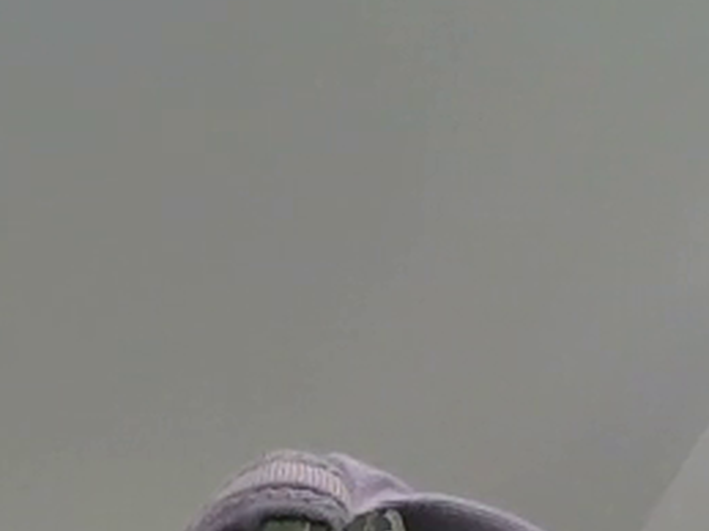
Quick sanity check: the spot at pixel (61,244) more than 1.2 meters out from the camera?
No.
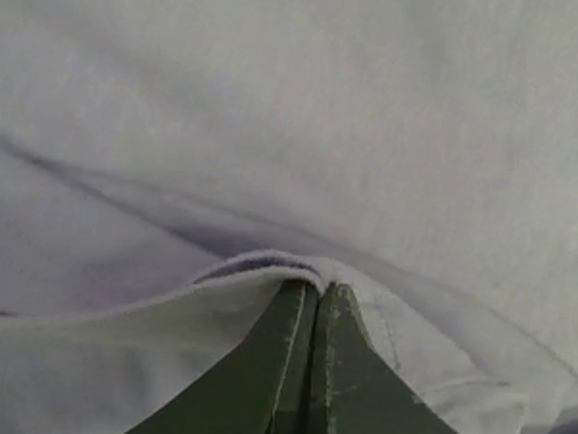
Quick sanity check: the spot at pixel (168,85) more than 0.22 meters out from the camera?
No.
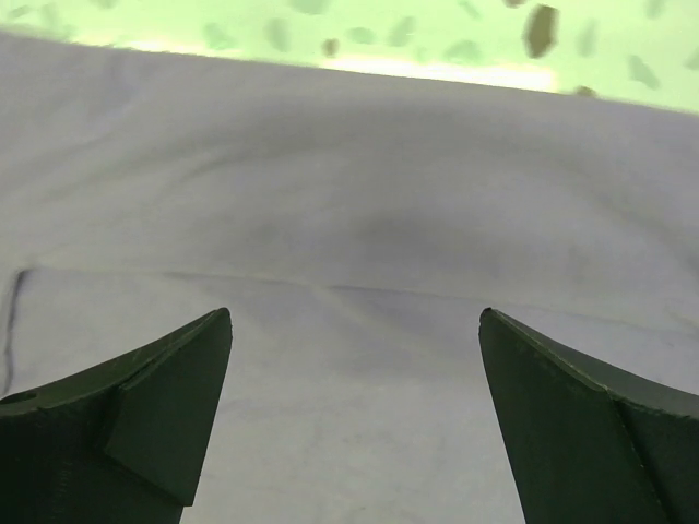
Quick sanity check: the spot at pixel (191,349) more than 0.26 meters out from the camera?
No.
